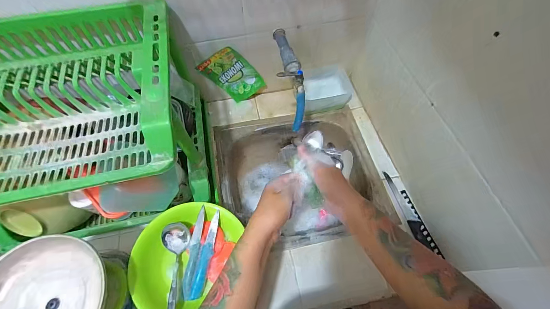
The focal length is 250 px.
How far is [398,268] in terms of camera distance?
357mm

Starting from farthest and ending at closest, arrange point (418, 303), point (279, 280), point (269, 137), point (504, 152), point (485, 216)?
1. point (269, 137)
2. point (279, 280)
3. point (485, 216)
4. point (504, 152)
5. point (418, 303)

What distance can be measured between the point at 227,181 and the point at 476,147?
0.55 metres

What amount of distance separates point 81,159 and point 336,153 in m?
0.66

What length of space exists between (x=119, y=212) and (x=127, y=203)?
26 millimetres

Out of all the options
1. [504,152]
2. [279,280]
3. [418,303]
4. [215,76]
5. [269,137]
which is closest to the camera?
[418,303]

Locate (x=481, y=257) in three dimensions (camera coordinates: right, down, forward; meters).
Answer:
(0.401, 0.200, 0.479)

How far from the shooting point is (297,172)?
1.492ft

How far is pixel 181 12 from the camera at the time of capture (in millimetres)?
543

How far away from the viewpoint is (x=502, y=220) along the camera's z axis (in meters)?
0.42

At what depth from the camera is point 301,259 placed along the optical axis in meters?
0.58

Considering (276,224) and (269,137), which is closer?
(276,224)

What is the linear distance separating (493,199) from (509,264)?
115 mm

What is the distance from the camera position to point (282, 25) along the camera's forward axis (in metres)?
0.64

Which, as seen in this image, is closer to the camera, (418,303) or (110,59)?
(418,303)

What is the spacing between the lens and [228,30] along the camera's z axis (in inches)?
23.57

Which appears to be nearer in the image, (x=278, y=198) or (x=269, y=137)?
(x=278, y=198)

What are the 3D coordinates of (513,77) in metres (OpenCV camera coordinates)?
(0.354, -0.115, 0.366)

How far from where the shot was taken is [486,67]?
1.319 ft

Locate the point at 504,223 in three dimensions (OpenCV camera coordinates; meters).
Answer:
(0.389, 0.116, 0.419)

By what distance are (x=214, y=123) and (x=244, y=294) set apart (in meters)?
0.53

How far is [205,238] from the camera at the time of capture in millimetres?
513

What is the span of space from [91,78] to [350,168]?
2.238ft
